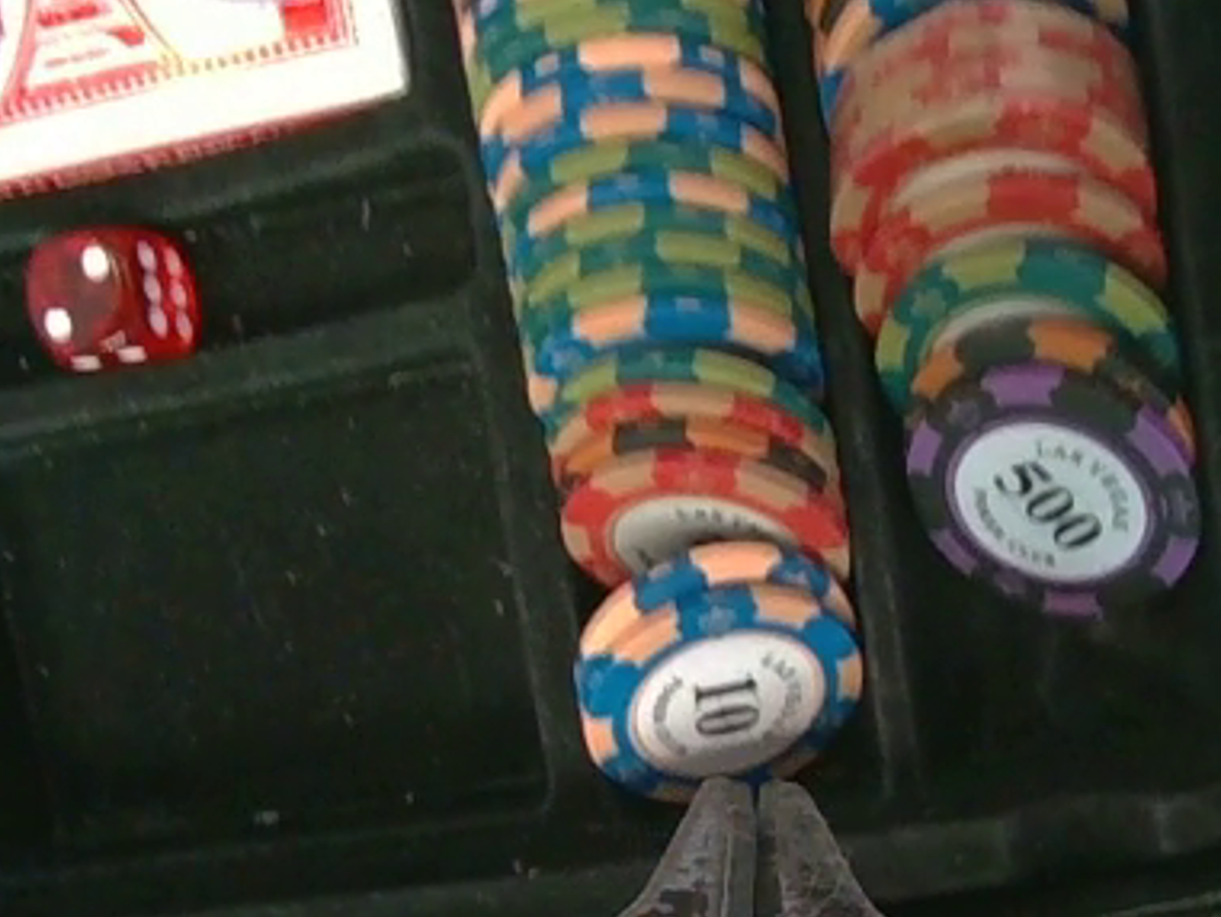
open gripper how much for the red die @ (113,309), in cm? Maybe 2.2cm.
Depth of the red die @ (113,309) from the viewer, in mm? It's 199mm away.
